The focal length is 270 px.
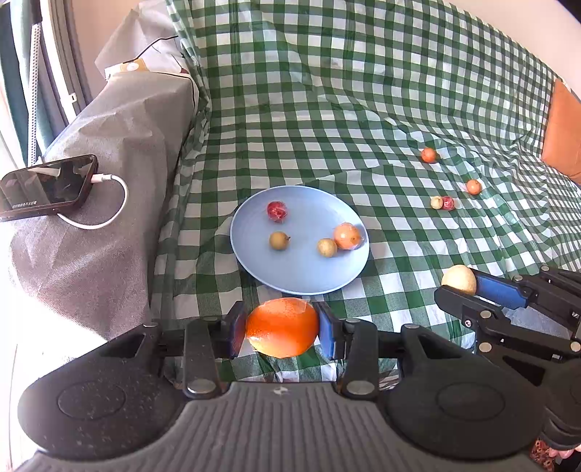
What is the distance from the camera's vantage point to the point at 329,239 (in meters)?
0.38

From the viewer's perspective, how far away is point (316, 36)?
538 mm

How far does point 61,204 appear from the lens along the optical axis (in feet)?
0.64

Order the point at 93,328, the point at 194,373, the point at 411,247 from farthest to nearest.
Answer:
the point at 411,247, the point at 93,328, the point at 194,373

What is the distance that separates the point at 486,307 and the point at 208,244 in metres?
0.34

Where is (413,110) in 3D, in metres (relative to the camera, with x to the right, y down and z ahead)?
(0.380, -0.384, 0.656)

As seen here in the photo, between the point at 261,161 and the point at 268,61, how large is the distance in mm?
295

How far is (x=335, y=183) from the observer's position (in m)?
0.49

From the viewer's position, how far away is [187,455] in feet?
0.12

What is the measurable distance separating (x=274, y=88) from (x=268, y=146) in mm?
193

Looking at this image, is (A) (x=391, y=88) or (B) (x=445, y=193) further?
(A) (x=391, y=88)

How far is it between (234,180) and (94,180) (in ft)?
0.91

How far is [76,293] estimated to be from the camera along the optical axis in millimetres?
182

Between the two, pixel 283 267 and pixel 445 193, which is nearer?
pixel 283 267

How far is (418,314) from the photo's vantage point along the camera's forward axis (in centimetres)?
34.0

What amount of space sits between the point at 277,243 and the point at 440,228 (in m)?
0.32

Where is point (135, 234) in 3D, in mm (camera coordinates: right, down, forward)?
(-153, -8, 251)

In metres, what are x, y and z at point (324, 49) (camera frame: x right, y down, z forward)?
(0.107, -0.494, 0.562)

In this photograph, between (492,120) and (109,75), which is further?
(492,120)

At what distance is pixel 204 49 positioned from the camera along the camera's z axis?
1.718ft

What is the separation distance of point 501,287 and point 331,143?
0.51 m

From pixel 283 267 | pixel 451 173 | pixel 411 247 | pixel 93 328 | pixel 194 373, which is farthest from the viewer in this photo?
pixel 451 173

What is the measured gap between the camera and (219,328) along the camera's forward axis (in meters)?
0.10
